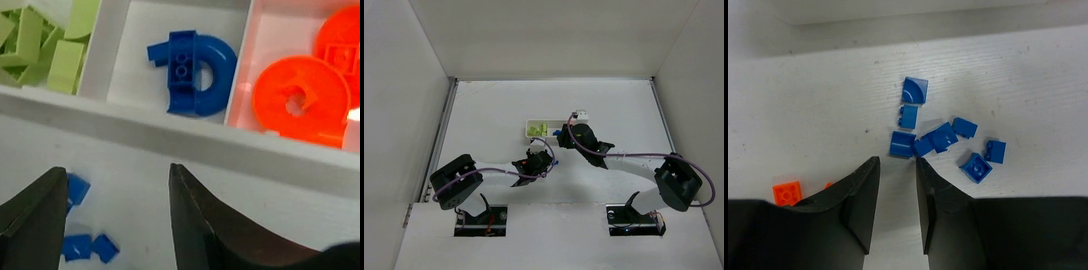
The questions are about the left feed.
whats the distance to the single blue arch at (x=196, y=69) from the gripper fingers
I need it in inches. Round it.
4 inches
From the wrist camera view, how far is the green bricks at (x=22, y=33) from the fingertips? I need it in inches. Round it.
5 inches
